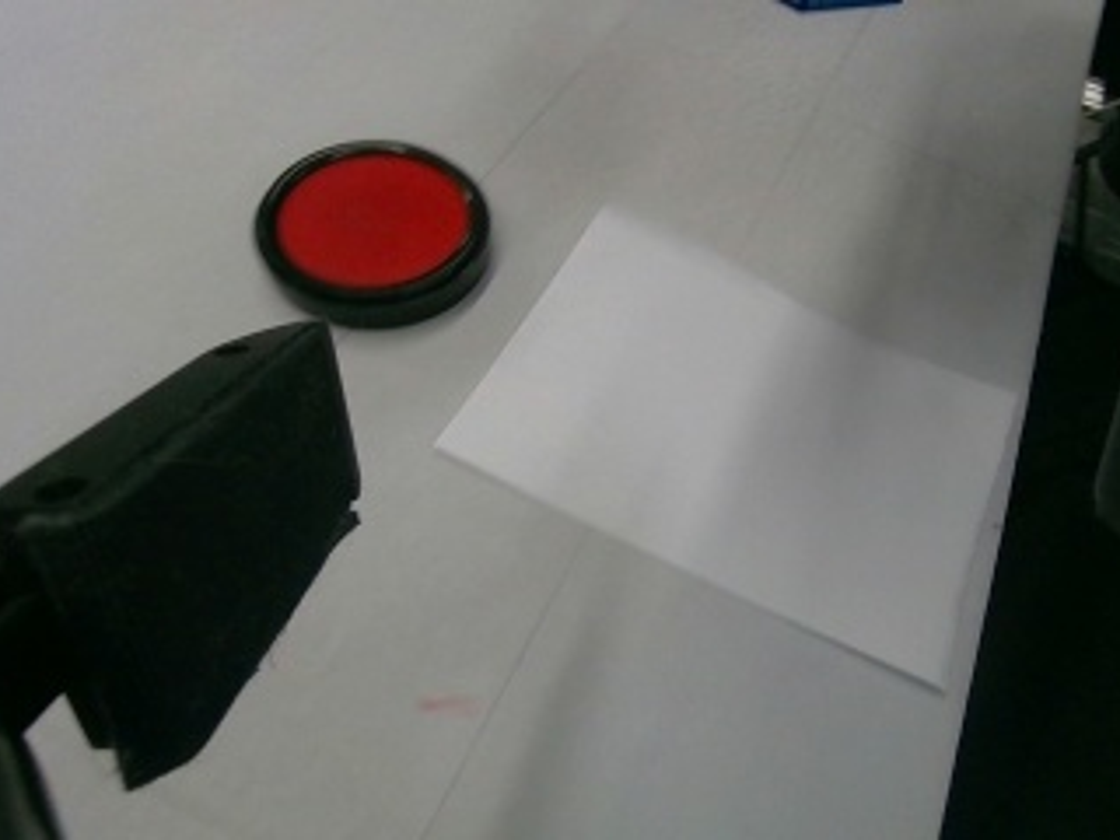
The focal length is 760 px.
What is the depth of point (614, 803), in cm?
16.9
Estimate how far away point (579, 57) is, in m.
0.305
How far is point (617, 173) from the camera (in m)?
0.273
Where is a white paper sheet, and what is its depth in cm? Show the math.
Location: (761, 446)
Edges: (519, 329), (976, 541)
Size in the image = √((976 - 519)² + (541 - 329)²) = 504 px
Actual size ≈ 14.9 cm
Distance from the camera = focal length × actual size / size in the image = 760 × 14.9 / 504 = 22.5 cm
